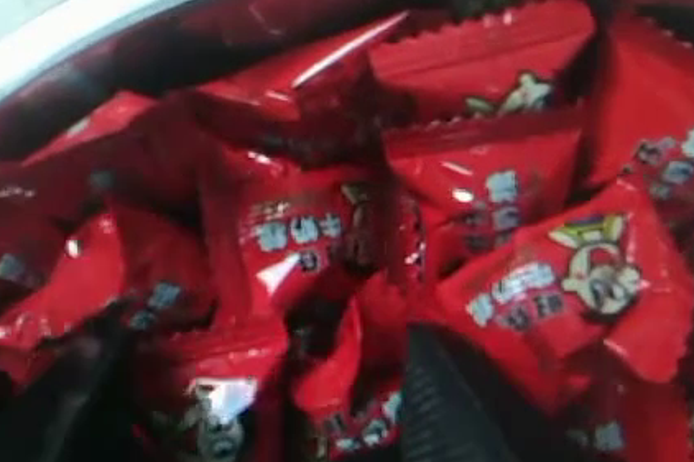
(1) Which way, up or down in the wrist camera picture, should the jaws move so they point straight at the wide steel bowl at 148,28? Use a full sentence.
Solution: As shown by the wrist cam, the gripper reaches the wide steel bowl in aim by moving up.
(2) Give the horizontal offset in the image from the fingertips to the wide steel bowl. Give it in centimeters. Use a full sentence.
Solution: Relative to the jaws, the side-to-side position of the wide steel bowl is 1.8 centimeters left.
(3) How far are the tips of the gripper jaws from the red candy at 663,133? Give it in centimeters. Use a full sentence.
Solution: The red candy at 663,133 is located 6.7 centimeters from the end effector's fingertips.
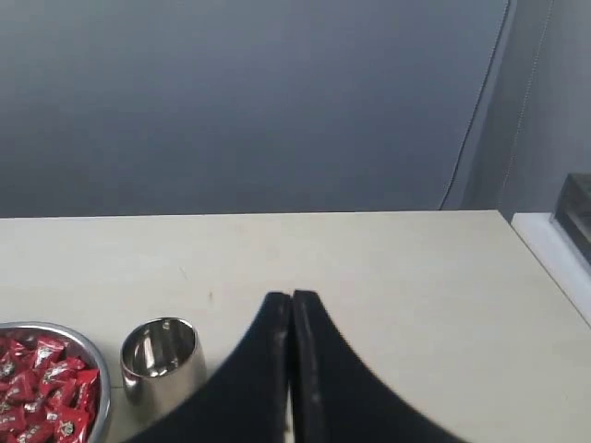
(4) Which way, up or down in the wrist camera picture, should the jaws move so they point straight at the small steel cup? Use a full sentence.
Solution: As shown by the wrist cam, the gripper reaches the small steel cup in aim by moving down.
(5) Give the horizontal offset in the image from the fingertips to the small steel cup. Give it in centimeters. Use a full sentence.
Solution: Relative to the jaws, the side-to-side position of the small steel cup is 12.3 centimeters left.
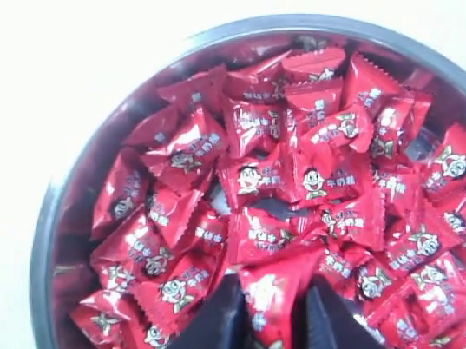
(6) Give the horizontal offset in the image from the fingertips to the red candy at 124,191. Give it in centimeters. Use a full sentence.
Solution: Relative to the jaws, the side-to-side position of the red candy at 124,191 is 6.9 centimeters left.
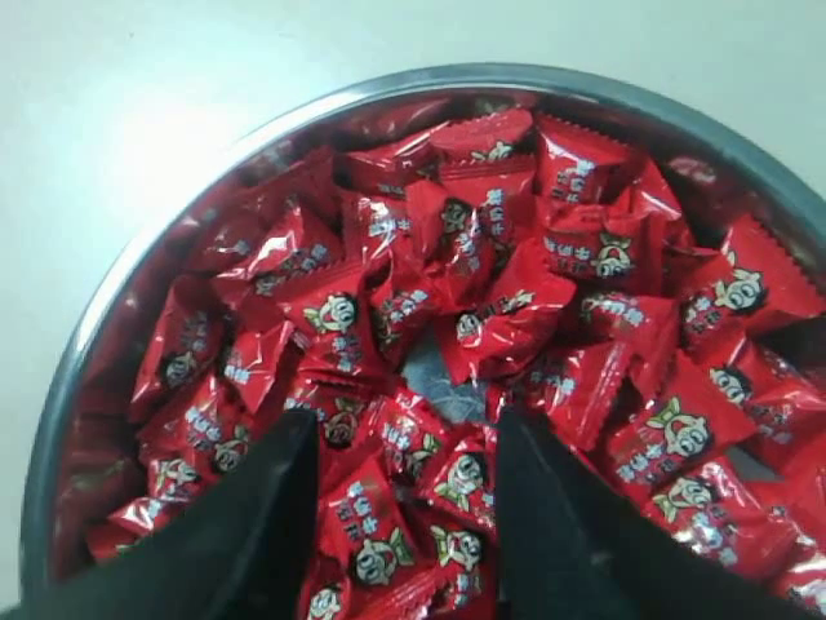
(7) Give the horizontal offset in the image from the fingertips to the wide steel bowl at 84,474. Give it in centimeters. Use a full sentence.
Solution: Relative to the jaws, the side-to-side position of the wide steel bowl is 9.4 centimeters left.
